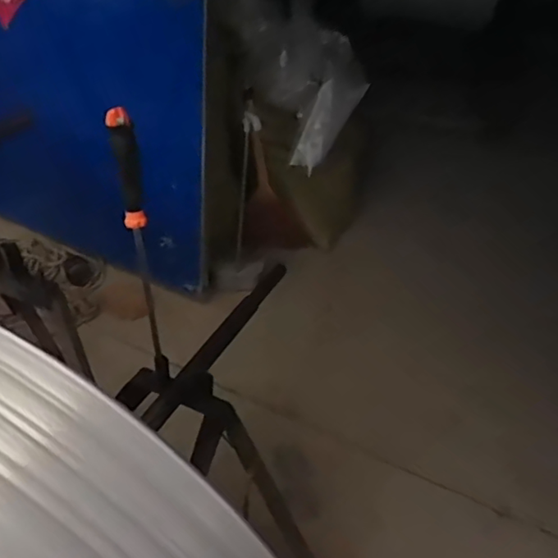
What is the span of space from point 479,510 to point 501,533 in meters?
0.073

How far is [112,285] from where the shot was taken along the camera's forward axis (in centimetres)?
210.1

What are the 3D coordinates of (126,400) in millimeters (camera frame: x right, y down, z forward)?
(-307, 244, 1160)

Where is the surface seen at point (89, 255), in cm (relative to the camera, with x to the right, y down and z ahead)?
(-71.0, -8.7, 215.3)

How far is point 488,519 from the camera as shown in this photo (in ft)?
4.919

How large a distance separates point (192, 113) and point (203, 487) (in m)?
1.431

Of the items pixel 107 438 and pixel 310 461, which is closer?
pixel 107 438

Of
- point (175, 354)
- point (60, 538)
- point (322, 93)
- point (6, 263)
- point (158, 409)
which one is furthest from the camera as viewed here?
point (322, 93)

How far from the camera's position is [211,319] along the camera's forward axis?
200.9 centimetres

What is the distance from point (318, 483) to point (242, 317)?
0.665m

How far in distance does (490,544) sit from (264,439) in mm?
649

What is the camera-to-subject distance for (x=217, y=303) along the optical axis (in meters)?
2.054

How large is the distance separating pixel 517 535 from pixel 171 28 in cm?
168.9

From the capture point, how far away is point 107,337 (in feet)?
6.557

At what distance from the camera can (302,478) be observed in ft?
5.350

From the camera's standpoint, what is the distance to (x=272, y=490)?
3.938 ft

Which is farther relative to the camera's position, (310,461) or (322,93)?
(322,93)

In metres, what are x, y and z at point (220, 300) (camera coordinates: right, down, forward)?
(-0.212, 0.079, 2.079)

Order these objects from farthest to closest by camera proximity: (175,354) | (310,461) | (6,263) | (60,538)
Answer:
1. (175,354)
2. (310,461)
3. (6,263)
4. (60,538)

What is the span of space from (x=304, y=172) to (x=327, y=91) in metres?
0.372

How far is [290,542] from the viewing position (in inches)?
49.89

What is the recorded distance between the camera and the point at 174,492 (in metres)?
0.563

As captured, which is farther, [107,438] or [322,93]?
[322,93]
